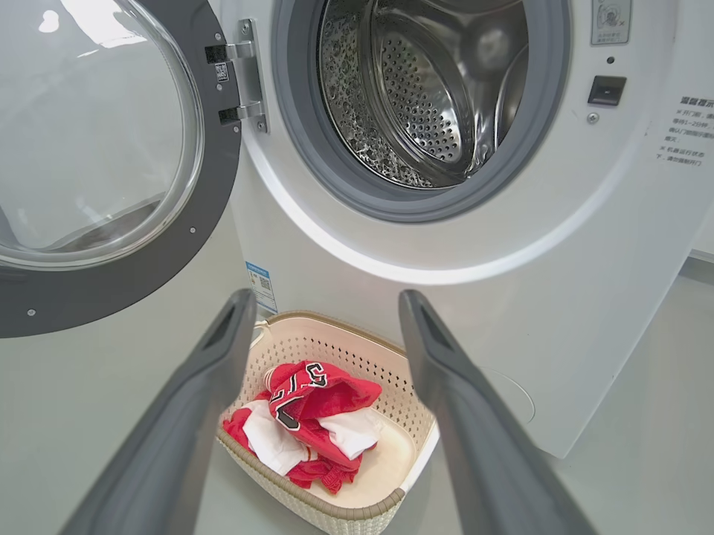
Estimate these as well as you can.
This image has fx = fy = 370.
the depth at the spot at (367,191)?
Roughly 47.3 centimetres from the viewpoint.
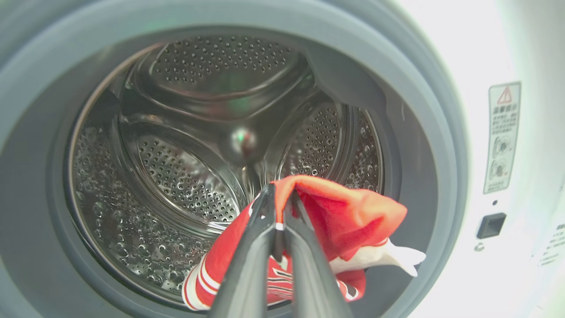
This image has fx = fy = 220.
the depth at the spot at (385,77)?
Roughly 10.7 centimetres from the viewpoint.
